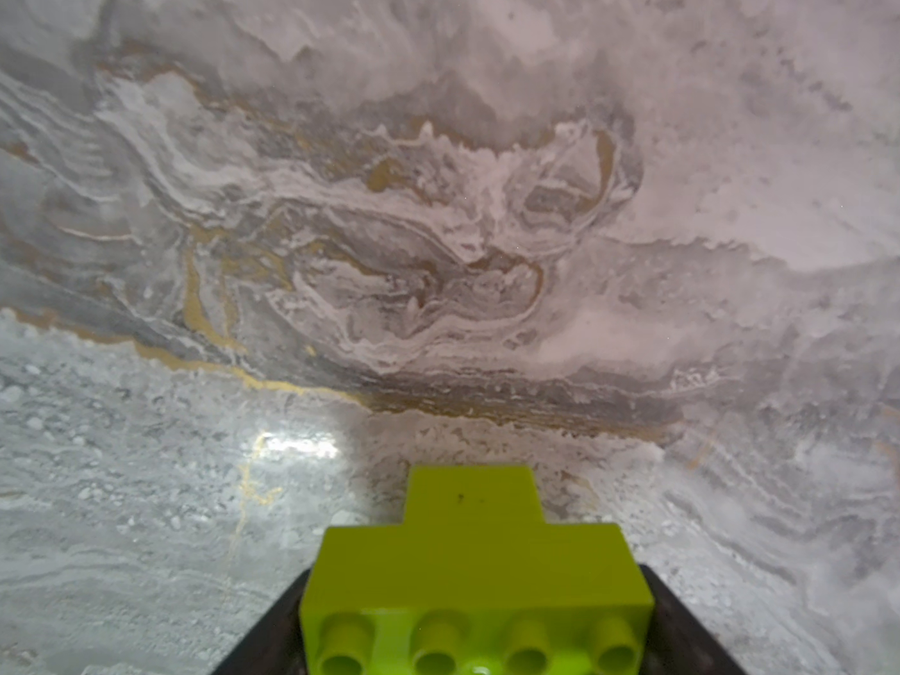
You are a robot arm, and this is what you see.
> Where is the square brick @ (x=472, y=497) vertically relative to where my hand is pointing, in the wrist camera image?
Up by 1.2 centimeters.
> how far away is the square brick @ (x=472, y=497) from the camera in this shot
10.3 centimeters.
